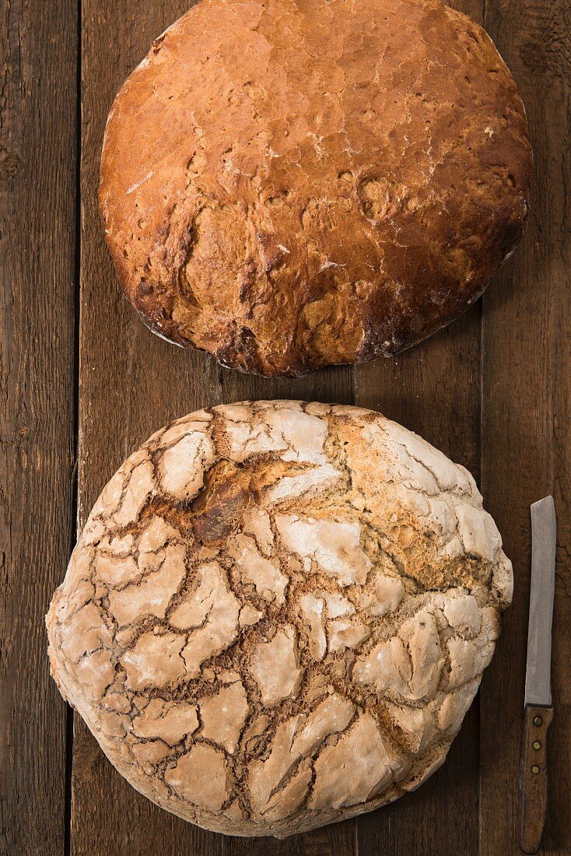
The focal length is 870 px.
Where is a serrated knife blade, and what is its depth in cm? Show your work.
Location: (542, 602)
Endpoints: (538, 703), (545, 496)
Apparent size = sqrt((545 - 538)^2 + (703 - 496)^2) = 207 px
Physical size ≈ 13.4 cm
Distance = focal length * physical size / apparent size = 870 * 13.4 / 207 = 56.3 cm
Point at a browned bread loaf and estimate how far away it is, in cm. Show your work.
Location: (280, 614)
Endpoints: (92, 727), (478, 494)
Apparent size = sqrt((478 - 92)^2 + (727 - 494)^2) = 451 px
Physical size ≈ 24.6 cm
Distance = focal length * physical size / apparent size = 870 * 24.6 / 451 = 47.5 cm
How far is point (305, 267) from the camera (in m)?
0.494
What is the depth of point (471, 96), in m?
0.502
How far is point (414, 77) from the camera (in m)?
0.497
